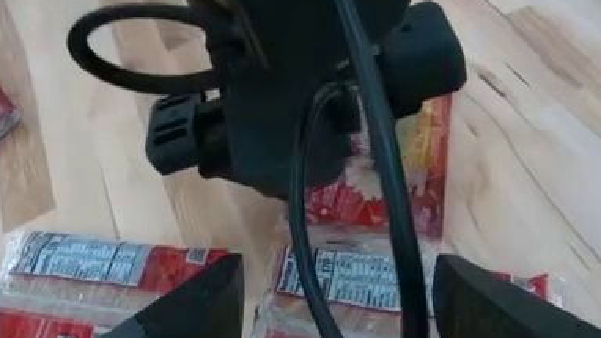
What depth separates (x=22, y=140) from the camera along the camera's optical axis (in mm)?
449

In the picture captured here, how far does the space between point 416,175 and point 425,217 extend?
0.032 m

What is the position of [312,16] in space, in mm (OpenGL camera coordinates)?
(4, 49, -167)

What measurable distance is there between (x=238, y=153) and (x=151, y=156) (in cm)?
7.5

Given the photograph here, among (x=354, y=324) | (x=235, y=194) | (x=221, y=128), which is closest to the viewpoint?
(x=221, y=128)

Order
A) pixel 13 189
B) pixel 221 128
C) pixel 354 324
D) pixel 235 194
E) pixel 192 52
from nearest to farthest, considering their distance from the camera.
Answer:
pixel 221 128 → pixel 354 324 → pixel 235 194 → pixel 13 189 → pixel 192 52

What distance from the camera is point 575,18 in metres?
0.408

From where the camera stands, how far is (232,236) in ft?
1.168

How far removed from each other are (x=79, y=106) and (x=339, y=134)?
32.6cm

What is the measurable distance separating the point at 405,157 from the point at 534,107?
0.102 metres

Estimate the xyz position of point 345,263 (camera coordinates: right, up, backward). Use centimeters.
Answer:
(2.8, -6.0, -32.1)

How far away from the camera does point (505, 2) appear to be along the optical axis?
430 millimetres

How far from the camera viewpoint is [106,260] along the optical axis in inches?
12.54

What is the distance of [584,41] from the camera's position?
39.3cm

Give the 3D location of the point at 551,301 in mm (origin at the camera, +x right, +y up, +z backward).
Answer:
(145, -77, -293)

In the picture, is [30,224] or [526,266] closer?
[526,266]

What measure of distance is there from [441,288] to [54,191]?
382 mm

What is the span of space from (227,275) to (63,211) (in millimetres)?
349

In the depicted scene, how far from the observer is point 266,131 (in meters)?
0.210

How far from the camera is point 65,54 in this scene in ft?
1.658

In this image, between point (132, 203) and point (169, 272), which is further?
point (132, 203)

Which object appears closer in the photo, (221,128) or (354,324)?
(221,128)

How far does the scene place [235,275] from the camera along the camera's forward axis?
97 millimetres
